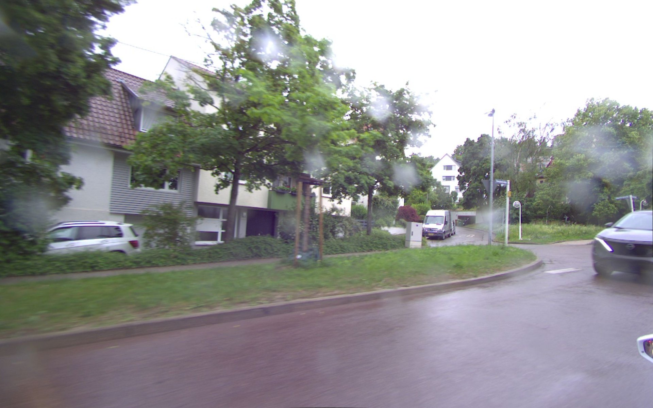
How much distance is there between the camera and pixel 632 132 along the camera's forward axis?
32.2 m

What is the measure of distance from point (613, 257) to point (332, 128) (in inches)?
289

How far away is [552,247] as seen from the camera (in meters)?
16.0

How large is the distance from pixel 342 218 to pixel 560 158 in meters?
31.1

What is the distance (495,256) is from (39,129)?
11785 mm

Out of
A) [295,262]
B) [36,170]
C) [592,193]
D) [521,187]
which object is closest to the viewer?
[295,262]

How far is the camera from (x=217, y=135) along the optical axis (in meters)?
10.8

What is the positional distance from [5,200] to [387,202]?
25.8 metres

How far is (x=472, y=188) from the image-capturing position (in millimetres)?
54852

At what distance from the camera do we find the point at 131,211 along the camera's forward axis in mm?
15986

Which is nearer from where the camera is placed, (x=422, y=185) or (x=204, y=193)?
(x=422, y=185)

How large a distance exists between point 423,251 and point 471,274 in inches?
92.4

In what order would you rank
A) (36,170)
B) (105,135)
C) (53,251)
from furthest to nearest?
(105,135)
(36,170)
(53,251)

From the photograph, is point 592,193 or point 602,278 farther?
point 592,193

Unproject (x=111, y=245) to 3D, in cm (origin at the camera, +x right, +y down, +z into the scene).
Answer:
(-736, 129, 1133)

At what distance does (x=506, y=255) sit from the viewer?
9356 mm

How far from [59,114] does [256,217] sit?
1307cm

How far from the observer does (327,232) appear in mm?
14609

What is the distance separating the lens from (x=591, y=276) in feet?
24.9

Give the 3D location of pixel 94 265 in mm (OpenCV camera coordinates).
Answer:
(-6248, 1512, 8936)

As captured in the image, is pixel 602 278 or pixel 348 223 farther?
pixel 348 223

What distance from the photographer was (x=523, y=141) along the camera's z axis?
42.8m

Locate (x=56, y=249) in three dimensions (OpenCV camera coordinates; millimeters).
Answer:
(-7288, 1092, 8956)
